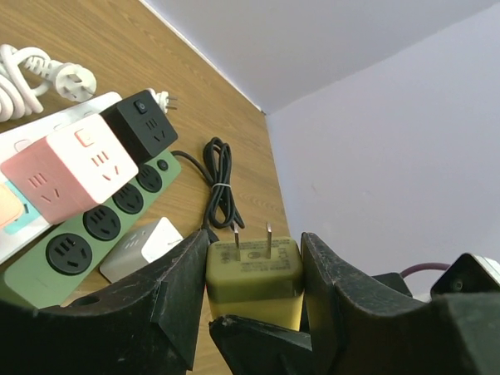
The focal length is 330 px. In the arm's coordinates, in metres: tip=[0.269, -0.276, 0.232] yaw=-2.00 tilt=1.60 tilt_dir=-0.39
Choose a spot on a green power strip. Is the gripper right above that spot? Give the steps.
Green power strip: at (31, 283)
Where the gripper would land: (255, 239)
Error right in the image ≈ -0.005 m
Error up in the image ≈ 0.027 m (as if seen from straight overhead; perspective puts the point's pixel below the landing spot)
Image right, in the arm's axes = (cos(yaw), sin(yaw)) = (cos(-2.00), sin(-2.00)) = (-0.416, -0.909)
Image up, in the arm's axes = (-sin(yaw), cos(yaw)) = (0.909, -0.416)
Move = error right * image right + error up * image up = -0.005 * (-0.416, -0.909) + 0.027 * (0.909, -0.416) = (0.027, -0.007) m
New position = tip + move = (0.269, -0.276) + (0.027, -0.007) = (0.296, -0.283) m
Length of the move = sqrt(0.027^2 + (-0.007)^2) = 0.028 m
Lined up (within 0.02 m)? 0.028 >= 0.02, so no
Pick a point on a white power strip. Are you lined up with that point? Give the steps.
White power strip: at (30, 224)
Where the gripper would land: (255, 239)
Error right in the image ≈ -0.027 m
Error up in the image ≈ 0.066 m
Image right, in the arm's axes = (cos(yaw), sin(yaw)) = (cos(-2.00), sin(-2.00)) = (-0.416, -0.909)
Image up, in the arm's axes = (-sin(yaw), cos(yaw)) = (0.909, -0.416)
Move = error right * image right + error up * image up = -0.027 * (-0.416, -0.909) + 0.066 * (0.909, -0.416) = (0.071, -0.003) m
New position = tip + move = (0.269, -0.276) + (0.071, -0.003) = (0.340, -0.279) m
Length of the move = sqrt(0.071^2 + (-0.003)^2) = 0.071 m
Lined up (within 0.02 m)? 0.071 >= 0.02, so no
